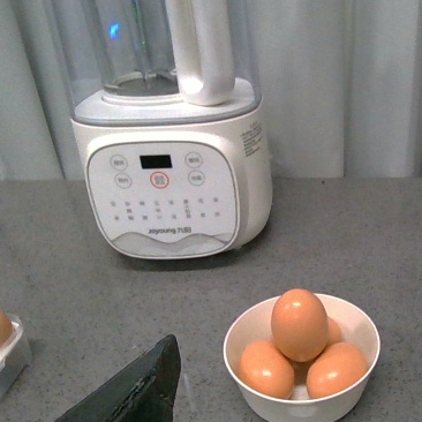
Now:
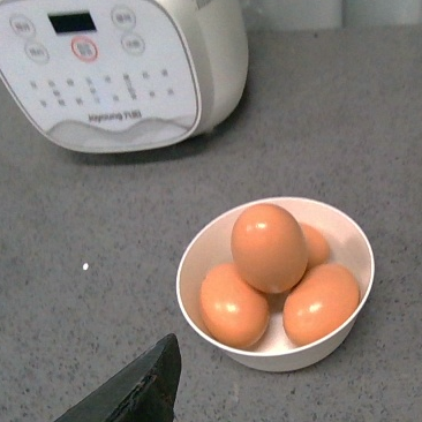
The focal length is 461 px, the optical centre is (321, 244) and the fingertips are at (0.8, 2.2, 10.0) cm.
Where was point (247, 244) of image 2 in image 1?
[284, 318]
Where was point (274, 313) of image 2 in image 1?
[298, 383]
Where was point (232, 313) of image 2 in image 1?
[266, 372]
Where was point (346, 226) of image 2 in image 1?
[356, 315]
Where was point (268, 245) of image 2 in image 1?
[300, 319]
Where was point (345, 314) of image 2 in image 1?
[357, 376]
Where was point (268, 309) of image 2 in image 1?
[294, 376]
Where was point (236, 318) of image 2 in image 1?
[269, 376]
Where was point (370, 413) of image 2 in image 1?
out of view
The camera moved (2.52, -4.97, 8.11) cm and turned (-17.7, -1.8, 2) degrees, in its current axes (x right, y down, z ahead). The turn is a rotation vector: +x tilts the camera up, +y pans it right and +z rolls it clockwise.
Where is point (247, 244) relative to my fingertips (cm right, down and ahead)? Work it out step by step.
Same point in image 1: (284, 318)
Lens distortion: small
Without the rotation = (284, 318) rotated by (17.7, 1.8, -2) degrees = (299, 175)
Shift in y = 175 - 244 = -69 px
Pixels from centre = 175 - 244 = -69 px
Depth = (focal length * move down - pixels from centre * move ahead) / shift = (461 * (-4.97) - (-69) * 8.11) / (-69) = (-2291.17 - (-559.59)) / (-69) = -1731.58 / (-69) = 25.1 cm
Right of the camera = (x - centre x) * depth / focal length = (247 - 321) * 25.1 / 461 = -4.0 cm
Down from the camera = (y - centre y) * depth / focal length = (244 - 244) * 25.1 / 461 = 0.0 cm
Offset = (right, down, depth) - fingertips = (-4.0, 0.0, 25.1) - (0.8, 2.2, 10.0) = (-4.8, -2.2, 15.1) cm
Would closing now pinch that exact spot? no
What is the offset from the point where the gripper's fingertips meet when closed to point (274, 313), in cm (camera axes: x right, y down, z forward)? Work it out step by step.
Same point in image 1: (298, 383)
Lens distortion: small
Without the rotation = (298, 383) rotated by (17.7, 1.8, -2) degrees = (316, 237)
Shift in y = 237 - 313 = -76 px
Pixels from centre = 237 - 244 = -7 px
Depth = (focal length * move down - pixels from centre * move ahead) / shift = (461 * (-4.97) - (-7) * 8.11) / (-76) = (-2291.17 - (-56.77)) / (-76) = -2234.4 / (-76) = 29.4 cm
Right of the camera = (x - centre x) * depth / focal length = (274 - 321) * 29.4 / 461 = -3.0 cm
Down from the camera = (y - centre y) * depth / focal length = (313 - 244) * 29.4 / 461 = 4.4 cm
Offset = (right, down, depth) - fingertips = (-3.0, 4.4, 29.4) - (0.8, 2.2, 10.0) = (-3.8, 2.2, 19.4) cm
Would closing now pinch that exact spot? no
